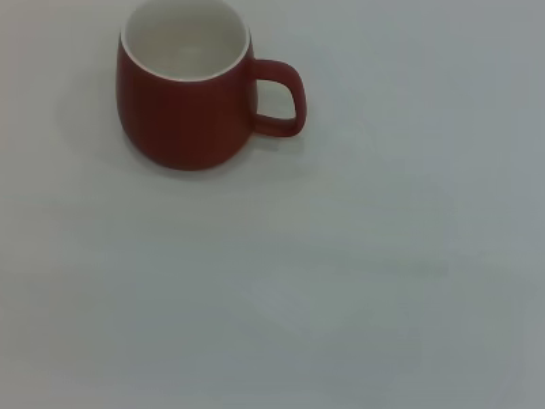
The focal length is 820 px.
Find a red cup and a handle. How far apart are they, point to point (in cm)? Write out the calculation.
Red cup: pixel (188, 67), depth ≈ 58.7 cm
Handle: pixel (265, 69), depth ≈ 54.7 cm
Offset in the image plane ≈ 5.8 cm
Depth offset = 58.7 − 54.7 = 4.0 cm
Distance = √(offset in the image plane² + depth offset²) = √(5.8² + 4.0²) = 7.0 cm
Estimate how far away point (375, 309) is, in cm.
52.2
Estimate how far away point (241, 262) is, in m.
0.53
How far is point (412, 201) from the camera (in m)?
0.57
